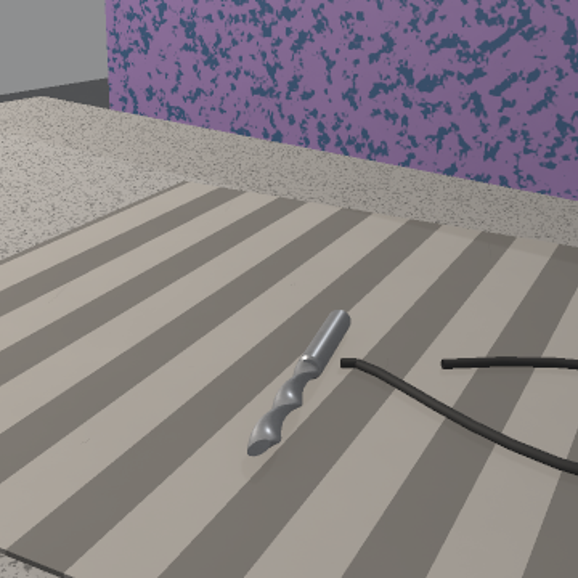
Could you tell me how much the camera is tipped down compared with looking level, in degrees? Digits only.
22

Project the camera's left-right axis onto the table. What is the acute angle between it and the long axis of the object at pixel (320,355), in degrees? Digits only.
73

